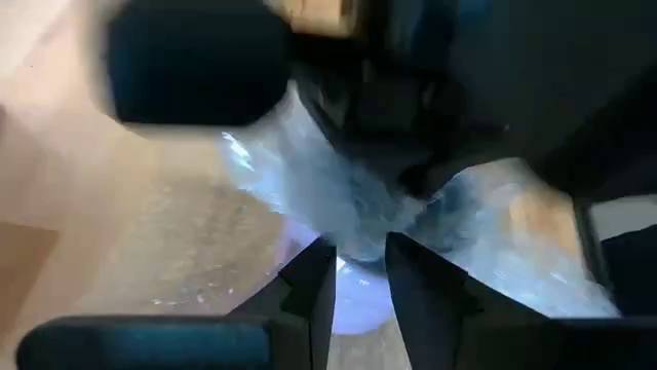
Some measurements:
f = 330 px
Query: Which has the lower depth value, point (x=177, y=292) or point (x=273, y=221)?
A) point (x=177, y=292) B) point (x=273, y=221)
Result: A)
Query: Depth to point (x=283, y=239), please.
A) 17 centimeters B) 35 centimeters C) 25 centimeters D) 12 centimeters
Result: C)
Query: From the camera, how far is point (x=136, y=306)?
A) 21 centimeters B) 11 centimeters
Result: A)
Query: Depth-wise, point (x=170, y=145) or point (x=391, y=354): which comes first?
A) point (x=391, y=354) B) point (x=170, y=145)
Result: A)
